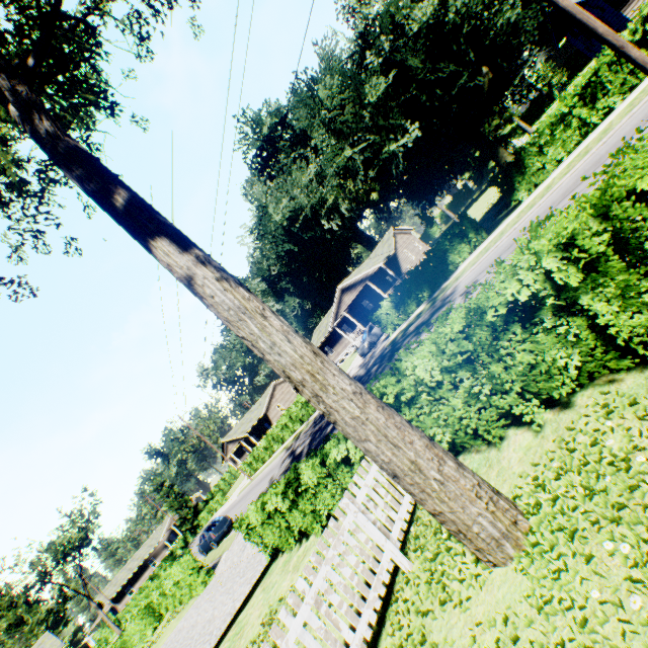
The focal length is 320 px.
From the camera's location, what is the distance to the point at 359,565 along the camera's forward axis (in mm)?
4934

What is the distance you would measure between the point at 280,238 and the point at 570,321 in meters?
54.0

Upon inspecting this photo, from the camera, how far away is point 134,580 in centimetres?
5991

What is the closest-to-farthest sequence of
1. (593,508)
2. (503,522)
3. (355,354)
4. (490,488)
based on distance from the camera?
(593,508) → (503,522) → (490,488) → (355,354)

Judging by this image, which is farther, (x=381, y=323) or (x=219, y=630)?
(x=381, y=323)

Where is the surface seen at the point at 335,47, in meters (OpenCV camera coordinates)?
(1.92, -45.67, 53.44)

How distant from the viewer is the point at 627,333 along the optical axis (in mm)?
4141

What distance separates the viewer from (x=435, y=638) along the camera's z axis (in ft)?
13.0

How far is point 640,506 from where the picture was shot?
3.15 metres

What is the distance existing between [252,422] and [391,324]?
3357 centimetres

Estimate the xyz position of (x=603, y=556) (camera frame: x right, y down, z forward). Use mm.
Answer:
(2677, 2222, 3098)

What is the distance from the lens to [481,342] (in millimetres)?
4848

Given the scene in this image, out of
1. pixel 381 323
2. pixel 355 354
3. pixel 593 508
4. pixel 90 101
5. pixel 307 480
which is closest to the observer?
pixel 593 508

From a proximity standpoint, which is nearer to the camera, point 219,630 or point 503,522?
point 503,522

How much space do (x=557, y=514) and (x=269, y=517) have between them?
8.91 m

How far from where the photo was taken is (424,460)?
4.00 m

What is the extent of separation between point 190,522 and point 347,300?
47080 mm

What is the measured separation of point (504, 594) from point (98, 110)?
19.2m

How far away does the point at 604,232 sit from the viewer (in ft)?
12.3

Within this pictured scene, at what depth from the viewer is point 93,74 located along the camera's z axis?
12078mm

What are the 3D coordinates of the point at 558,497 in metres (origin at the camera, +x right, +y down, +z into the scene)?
(2.84, 2.10, 3.93)

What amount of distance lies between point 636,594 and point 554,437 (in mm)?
2169

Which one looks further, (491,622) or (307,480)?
(307,480)
